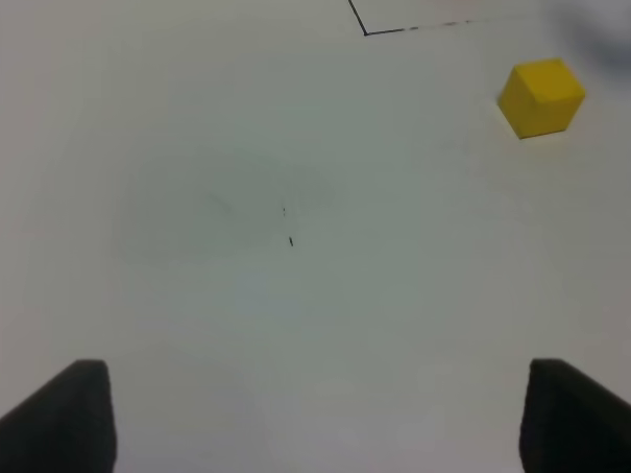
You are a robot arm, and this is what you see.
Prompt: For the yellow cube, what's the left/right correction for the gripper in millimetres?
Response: right: 162

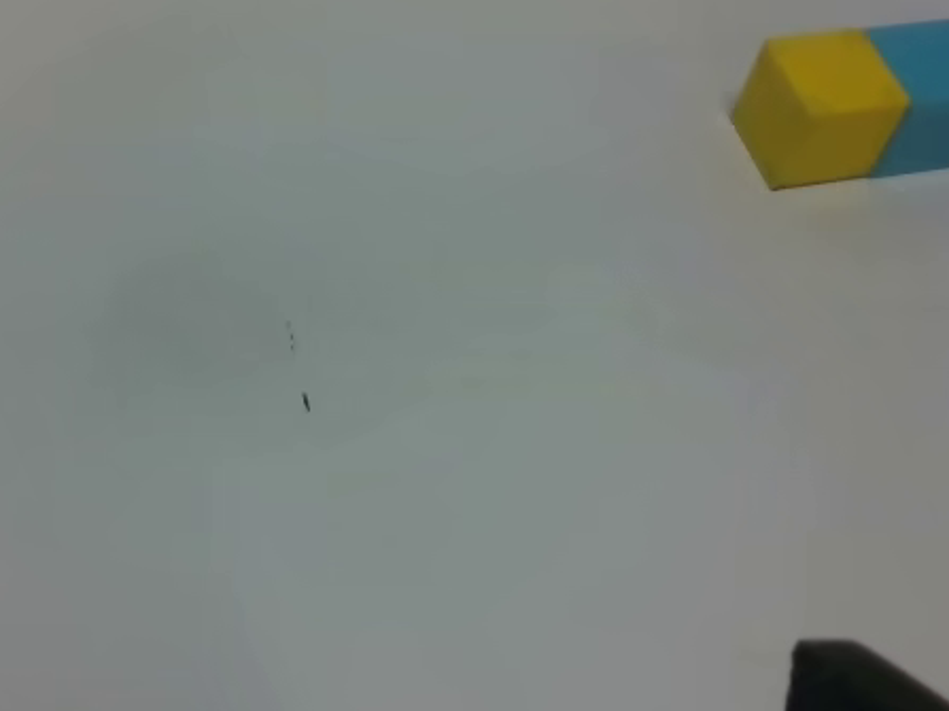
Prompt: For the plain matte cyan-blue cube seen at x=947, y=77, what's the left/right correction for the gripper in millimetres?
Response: right: 212

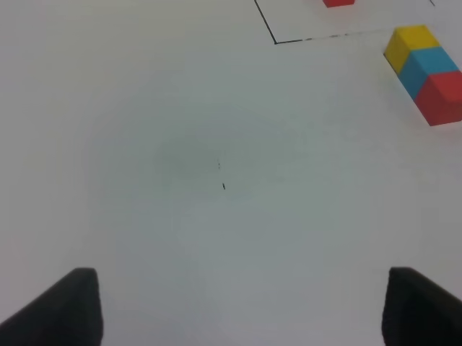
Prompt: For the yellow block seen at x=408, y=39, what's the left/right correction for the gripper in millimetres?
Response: right: 191

